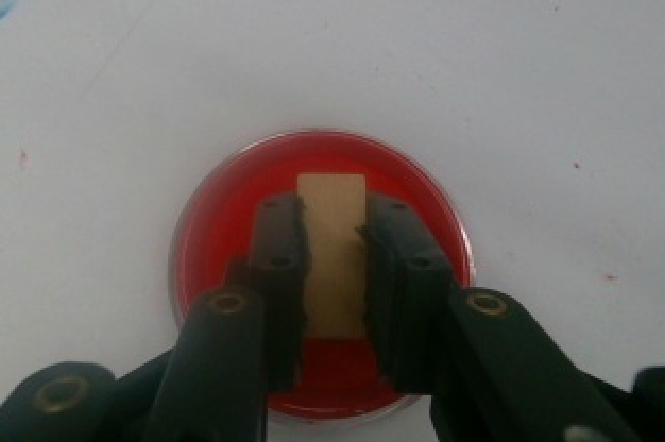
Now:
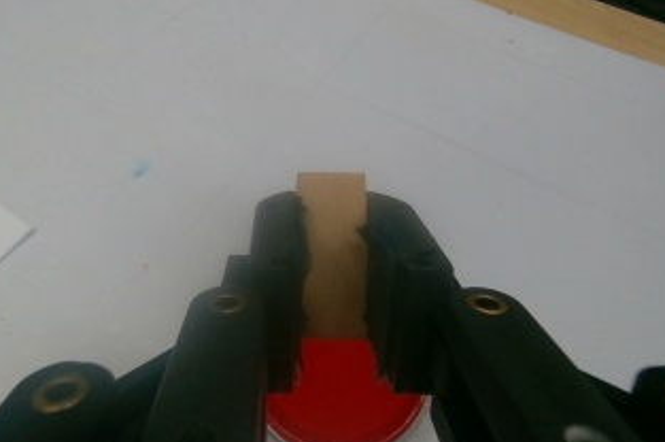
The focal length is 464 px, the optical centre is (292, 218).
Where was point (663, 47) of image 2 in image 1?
out of view
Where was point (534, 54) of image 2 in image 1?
out of view
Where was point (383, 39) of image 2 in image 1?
out of view
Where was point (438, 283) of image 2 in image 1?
on the gripper
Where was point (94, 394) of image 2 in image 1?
on the gripper
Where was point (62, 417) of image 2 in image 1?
on the gripper
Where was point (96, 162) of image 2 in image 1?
out of view
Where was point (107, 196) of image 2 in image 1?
out of view
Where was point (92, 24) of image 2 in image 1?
out of view
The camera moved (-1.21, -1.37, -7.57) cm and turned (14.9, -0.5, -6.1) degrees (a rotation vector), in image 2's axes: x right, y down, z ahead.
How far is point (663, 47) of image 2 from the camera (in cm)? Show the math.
Match in image 1: out of view, so can't triangulate
Estimated depth ≈ 36.1 cm
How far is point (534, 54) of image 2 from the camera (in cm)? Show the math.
Match in image 1: out of view, so can't triangulate
Estimated depth ≈ 32.5 cm
